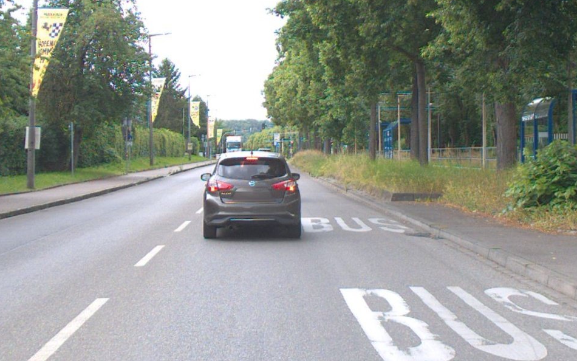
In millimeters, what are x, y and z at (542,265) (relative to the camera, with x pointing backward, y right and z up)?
(-12388, 3183, -1006)

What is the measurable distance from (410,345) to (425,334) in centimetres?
37

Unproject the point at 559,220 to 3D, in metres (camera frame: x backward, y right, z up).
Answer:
(-18.18, 4.98, -0.69)

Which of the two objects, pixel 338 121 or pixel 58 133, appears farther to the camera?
pixel 338 121

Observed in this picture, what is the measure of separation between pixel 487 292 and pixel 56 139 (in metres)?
47.6

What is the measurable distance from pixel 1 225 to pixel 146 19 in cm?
3448

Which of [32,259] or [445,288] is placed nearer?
[445,288]

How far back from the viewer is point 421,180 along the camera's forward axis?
29.2 meters

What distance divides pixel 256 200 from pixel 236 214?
41cm

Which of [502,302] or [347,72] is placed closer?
[502,302]

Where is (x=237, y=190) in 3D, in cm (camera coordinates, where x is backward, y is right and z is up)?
(-1675, -88, -17)

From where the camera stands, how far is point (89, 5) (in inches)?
2117

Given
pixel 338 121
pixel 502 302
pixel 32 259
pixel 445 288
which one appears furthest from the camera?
pixel 338 121

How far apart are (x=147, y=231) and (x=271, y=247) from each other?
421 cm

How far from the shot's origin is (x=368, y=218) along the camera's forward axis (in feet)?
74.8

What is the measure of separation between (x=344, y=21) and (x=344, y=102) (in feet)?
88.3

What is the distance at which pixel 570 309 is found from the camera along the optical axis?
978 centimetres

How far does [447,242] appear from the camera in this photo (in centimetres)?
1703

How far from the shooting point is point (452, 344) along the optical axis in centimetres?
794

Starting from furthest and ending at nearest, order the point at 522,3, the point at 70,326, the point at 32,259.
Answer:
the point at 522,3
the point at 32,259
the point at 70,326

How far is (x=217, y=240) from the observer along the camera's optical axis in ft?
55.8

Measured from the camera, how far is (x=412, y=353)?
7665 millimetres

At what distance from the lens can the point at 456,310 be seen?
961 centimetres
